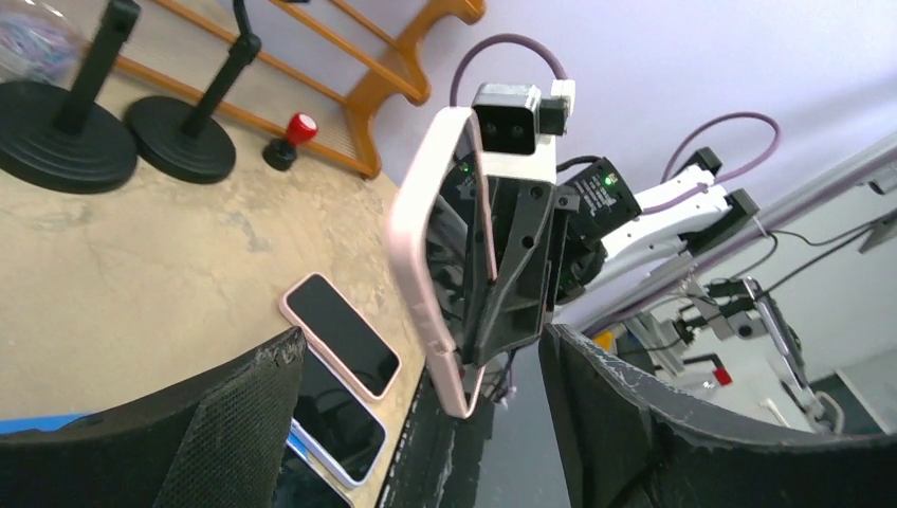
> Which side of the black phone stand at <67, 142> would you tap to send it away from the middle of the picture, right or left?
Right.
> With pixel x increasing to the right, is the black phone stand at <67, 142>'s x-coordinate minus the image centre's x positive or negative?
Negative.
